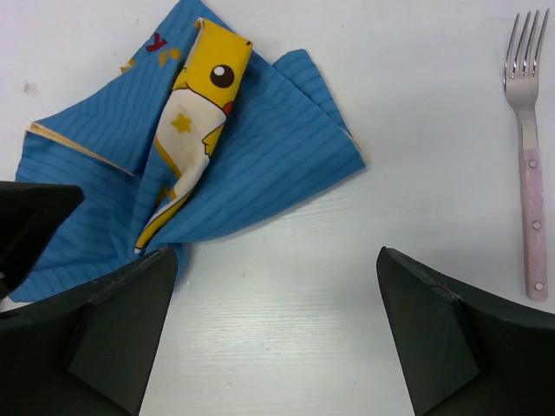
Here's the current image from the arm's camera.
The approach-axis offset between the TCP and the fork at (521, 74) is 16.6 centimeters.
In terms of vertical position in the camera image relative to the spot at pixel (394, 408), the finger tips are further up.
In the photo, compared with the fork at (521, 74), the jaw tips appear lower.
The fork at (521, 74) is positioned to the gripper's right.
